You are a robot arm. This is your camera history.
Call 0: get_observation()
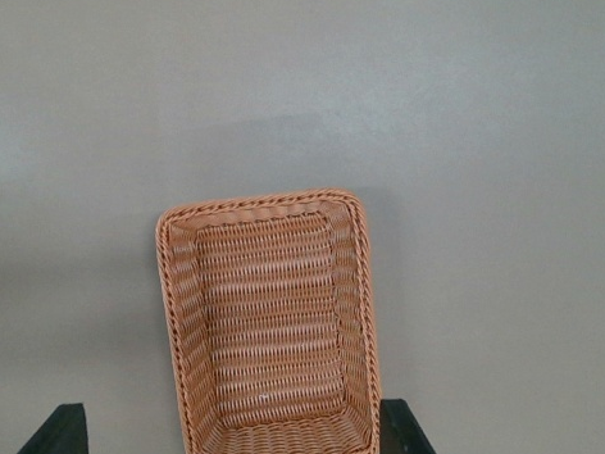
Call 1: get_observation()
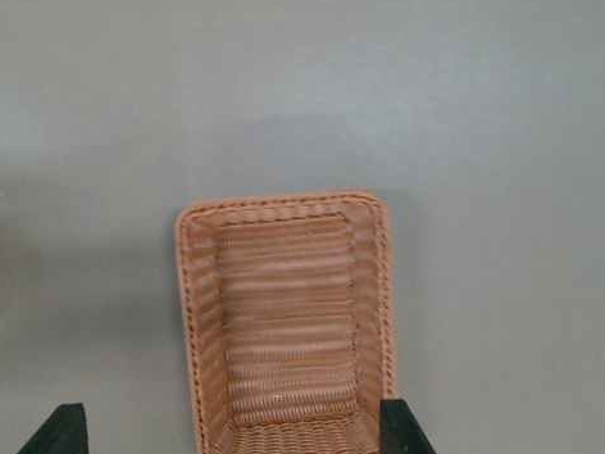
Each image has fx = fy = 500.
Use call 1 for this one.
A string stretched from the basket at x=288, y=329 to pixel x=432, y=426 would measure 23.2 cm.
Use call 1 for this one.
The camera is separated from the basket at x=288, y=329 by 64.2 cm.
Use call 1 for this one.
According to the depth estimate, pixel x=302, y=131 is 61.3 cm from the camera.
